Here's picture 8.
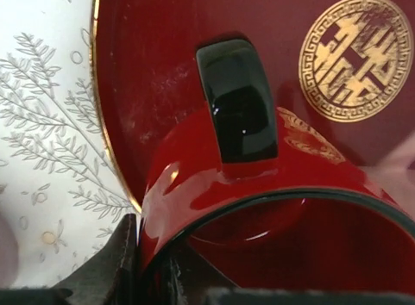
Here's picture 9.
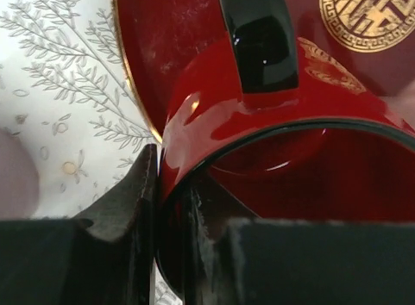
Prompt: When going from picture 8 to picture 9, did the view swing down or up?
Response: Down

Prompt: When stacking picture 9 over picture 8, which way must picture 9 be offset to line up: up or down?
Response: Down

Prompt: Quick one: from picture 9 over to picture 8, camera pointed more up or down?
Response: Up

